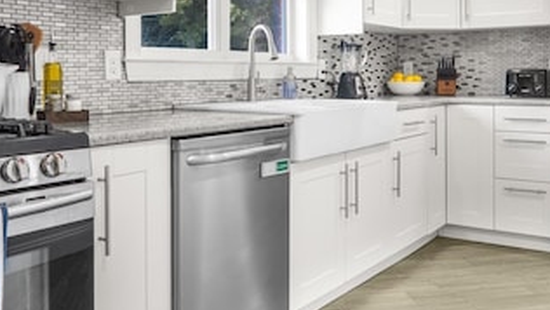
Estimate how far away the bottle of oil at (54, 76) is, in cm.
219.7
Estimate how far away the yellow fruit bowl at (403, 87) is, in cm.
431.6
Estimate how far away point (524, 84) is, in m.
4.090
